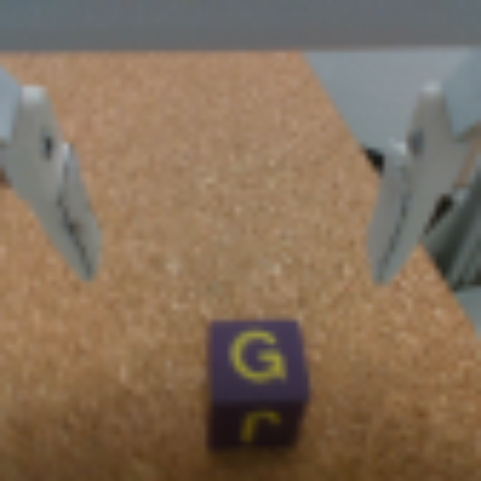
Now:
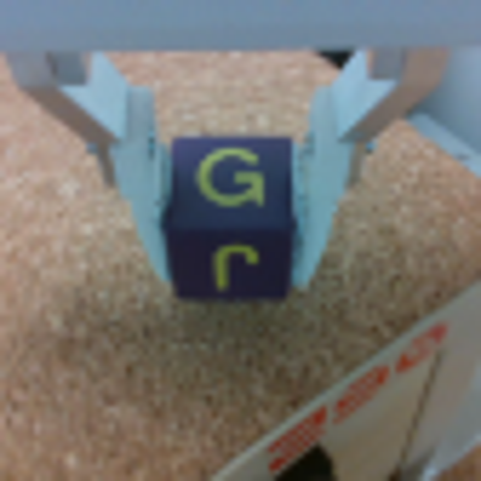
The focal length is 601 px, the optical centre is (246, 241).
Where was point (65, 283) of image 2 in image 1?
[144, 348]
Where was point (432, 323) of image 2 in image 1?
out of view
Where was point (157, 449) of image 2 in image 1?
out of view
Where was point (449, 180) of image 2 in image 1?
out of view
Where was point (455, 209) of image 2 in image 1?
out of view
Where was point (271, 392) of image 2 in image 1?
out of view
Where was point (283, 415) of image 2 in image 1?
out of view
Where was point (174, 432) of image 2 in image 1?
out of view
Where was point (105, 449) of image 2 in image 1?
out of view
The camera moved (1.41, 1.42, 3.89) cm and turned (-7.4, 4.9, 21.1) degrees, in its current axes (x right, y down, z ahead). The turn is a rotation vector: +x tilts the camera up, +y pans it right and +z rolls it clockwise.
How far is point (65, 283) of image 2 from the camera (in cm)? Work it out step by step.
In image 1: (144, 348)
Lens distortion: small
Corrected for the turn = (144, 348) rotated by (7.4, -4.9, -21.1) degrees = (125, 311)
Shift in x = 125 − 65 = 60 px
Pixels from centre = 125 − 246 = -121 px
Depth = (focal length × move right − pixels from centre × move ahead) / shift = (601 × 1.41 − (-121) × 3.89) / 60 = (847.41 − (-470.69)) / 60 = 1318.1 / 60 = 22.0 cm
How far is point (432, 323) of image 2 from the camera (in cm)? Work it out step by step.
In image 1: out of view, so can't triangulate
Depth by eye ≈ 20.6 cm
